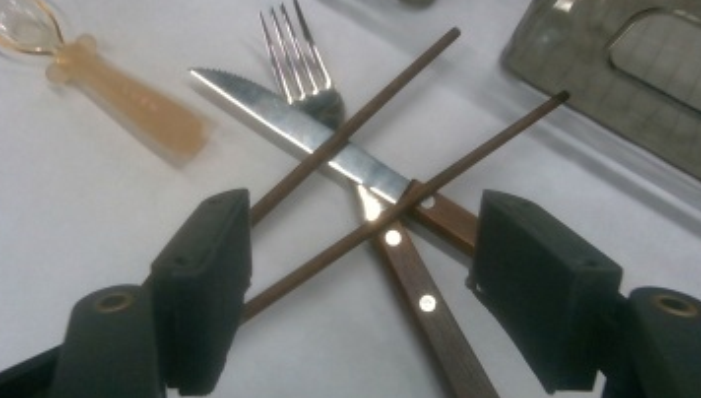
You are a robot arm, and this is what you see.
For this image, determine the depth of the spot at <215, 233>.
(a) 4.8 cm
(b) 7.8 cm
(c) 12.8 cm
b

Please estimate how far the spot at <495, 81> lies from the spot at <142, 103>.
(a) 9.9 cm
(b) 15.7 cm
b

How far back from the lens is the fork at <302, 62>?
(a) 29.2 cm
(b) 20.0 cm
b

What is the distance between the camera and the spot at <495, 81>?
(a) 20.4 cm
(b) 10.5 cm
a

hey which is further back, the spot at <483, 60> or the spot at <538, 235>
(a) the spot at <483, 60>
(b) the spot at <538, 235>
a

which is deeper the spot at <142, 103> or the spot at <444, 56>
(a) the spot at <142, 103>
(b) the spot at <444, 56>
b

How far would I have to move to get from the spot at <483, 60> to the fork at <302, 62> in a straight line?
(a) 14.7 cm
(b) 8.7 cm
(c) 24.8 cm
b

